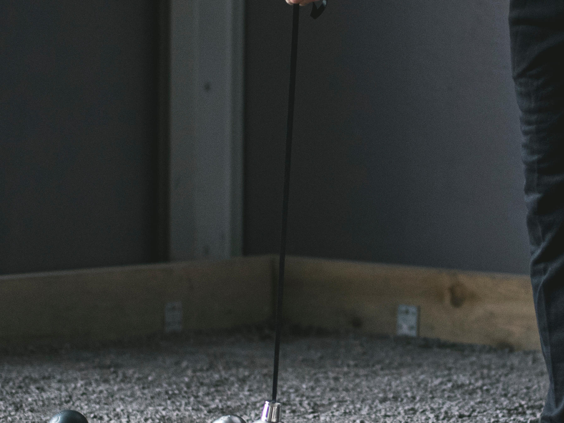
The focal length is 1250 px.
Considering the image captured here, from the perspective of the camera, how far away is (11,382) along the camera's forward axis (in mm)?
3015

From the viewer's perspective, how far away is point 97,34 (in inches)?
163

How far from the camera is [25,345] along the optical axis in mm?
3467

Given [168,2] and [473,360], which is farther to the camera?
[168,2]

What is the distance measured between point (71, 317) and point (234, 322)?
0.62 metres

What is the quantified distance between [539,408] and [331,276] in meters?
1.30

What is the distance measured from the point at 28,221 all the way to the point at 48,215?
0.07m

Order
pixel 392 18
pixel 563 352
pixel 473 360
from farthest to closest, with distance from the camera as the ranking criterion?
1. pixel 392 18
2. pixel 473 360
3. pixel 563 352

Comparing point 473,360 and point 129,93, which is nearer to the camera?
point 473,360

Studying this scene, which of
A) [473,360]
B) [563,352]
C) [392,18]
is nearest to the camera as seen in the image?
[563,352]

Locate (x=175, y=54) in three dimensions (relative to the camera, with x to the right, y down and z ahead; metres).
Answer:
(-0.35, -0.52, 4.21)

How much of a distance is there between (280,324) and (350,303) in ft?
5.77

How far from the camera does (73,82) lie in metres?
4.08

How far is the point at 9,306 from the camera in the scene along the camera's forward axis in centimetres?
346

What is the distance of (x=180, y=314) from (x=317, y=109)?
848mm

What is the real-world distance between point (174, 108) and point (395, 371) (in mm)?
1390

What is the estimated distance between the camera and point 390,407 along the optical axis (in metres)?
2.78

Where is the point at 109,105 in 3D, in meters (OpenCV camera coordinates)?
(-0.57, -0.35, 4.18)

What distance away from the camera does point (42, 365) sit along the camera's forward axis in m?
3.23

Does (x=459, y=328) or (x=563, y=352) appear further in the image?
(x=459, y=328)

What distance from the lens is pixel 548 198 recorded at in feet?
5.71

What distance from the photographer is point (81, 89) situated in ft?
13.5

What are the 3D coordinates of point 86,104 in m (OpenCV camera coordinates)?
(-0.63, -0.35, 4.12)
